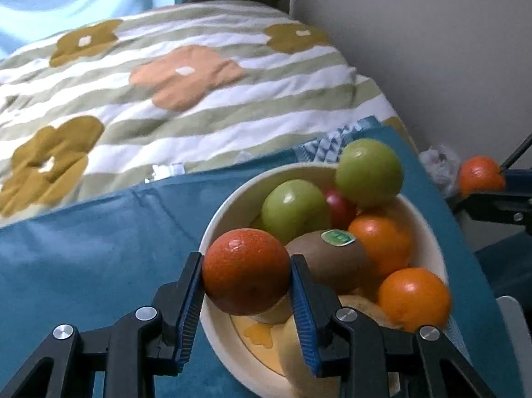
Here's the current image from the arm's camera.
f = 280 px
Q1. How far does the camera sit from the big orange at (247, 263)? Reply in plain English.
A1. Looking through the camera, the big orange at (247, 263) is about 10 centimeters away.

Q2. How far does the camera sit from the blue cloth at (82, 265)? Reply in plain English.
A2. Looking through the camera, the blue cloth at (82, 265) is about 20 centimeters away.

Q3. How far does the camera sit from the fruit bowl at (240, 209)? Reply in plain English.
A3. Looking through the camera, the fruit bowl at (240, 209) is about 22 centimeters away.

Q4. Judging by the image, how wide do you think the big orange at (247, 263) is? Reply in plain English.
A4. The estimated width of the big orange at (247, 263) is 3 centimeters.

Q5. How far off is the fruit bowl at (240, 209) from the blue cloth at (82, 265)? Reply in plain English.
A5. The blue cloth at (82, 265) and the fruit bowl at (240, 209) are 14 centimeters apart.

